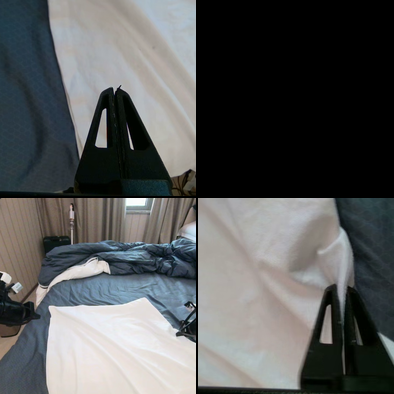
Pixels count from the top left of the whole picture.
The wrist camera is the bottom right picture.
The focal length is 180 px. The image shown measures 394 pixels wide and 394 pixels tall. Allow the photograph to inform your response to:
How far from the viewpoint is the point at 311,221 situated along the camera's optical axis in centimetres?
11.3

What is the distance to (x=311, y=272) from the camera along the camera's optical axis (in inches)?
4.99

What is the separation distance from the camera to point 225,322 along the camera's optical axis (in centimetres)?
19.8

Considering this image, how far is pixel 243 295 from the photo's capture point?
0.175m

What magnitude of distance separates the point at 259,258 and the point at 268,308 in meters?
0.045

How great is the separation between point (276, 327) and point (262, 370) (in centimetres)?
5.4

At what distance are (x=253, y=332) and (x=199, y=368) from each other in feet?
0.290

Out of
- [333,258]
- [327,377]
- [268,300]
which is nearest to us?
[327,377]

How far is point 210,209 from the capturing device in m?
0.161

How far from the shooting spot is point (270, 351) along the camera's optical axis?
18.0cm

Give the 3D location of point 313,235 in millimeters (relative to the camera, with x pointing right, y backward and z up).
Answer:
(12, -117, 40)

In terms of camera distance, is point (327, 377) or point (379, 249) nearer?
point (327, 377)

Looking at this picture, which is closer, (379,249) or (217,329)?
(379,249)

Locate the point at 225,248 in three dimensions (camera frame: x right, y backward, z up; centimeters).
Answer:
(-6.1, -16.7, 4.2)

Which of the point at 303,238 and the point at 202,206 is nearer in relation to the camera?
the point at 303,238

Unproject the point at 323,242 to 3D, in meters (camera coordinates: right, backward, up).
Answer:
(0.019, -0.119, 0.037)

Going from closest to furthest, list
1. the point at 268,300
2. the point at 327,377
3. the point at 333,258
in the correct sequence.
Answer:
the point at 327,377 < the point at 333,258 < the point at 268,300

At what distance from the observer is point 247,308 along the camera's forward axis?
177 mm

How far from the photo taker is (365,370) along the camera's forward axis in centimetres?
6.7

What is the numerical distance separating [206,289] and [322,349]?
0.151 metres

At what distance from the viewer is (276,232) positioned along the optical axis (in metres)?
0.125

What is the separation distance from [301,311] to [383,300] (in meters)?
0.062

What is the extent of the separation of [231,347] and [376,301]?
0.154 m
